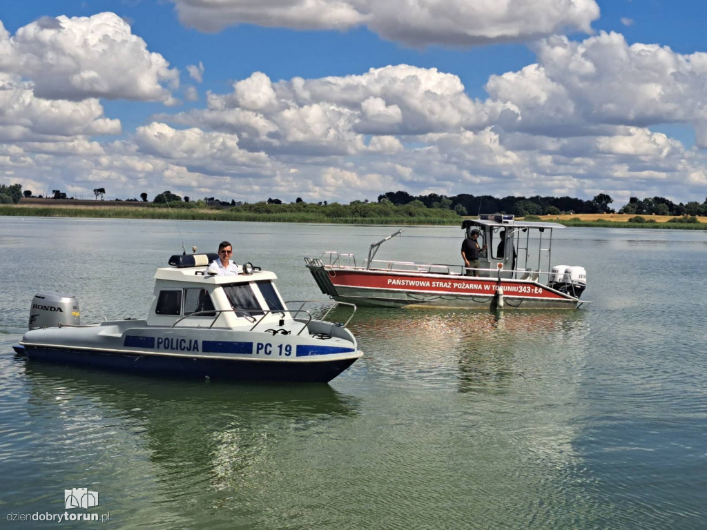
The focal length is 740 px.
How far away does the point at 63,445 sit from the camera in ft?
35.1

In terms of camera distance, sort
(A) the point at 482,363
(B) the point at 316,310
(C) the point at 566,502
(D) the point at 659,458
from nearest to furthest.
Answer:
(C) the point at 566,502 < (D) the point at 659,458 < (A) the point at 482,363 < (B) the point at 316,310

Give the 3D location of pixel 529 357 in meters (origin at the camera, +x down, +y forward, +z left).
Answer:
(2.24, 17.84, -4.25)

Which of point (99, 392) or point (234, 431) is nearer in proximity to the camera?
point (234, 431)

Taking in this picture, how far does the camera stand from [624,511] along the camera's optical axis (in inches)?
344

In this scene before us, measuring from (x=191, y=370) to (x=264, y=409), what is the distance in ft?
6.18

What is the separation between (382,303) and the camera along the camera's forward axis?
82.9 feet

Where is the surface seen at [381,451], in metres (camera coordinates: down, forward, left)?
(2.68, 10.58, -0.40)

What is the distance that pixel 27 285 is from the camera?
29281 millimetres

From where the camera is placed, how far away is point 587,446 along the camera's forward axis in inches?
432

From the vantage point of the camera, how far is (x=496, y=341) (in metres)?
19.8

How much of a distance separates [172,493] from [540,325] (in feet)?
53.7

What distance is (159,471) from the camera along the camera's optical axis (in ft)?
31.9

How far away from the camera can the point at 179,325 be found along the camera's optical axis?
13844mm

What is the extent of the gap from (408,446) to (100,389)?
20.4 feet

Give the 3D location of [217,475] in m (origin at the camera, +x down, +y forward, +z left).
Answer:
(2.75, 9.61, 1.77)

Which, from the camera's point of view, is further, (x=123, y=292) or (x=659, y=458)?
(x=123, y=292)

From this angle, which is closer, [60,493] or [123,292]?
[60,493]

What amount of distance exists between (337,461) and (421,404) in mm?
3183

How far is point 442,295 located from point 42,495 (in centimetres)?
1771

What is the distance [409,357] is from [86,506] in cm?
981

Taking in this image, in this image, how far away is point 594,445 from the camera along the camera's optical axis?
36.2 feet

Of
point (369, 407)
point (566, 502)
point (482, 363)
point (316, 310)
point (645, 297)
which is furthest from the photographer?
point (645, 297)
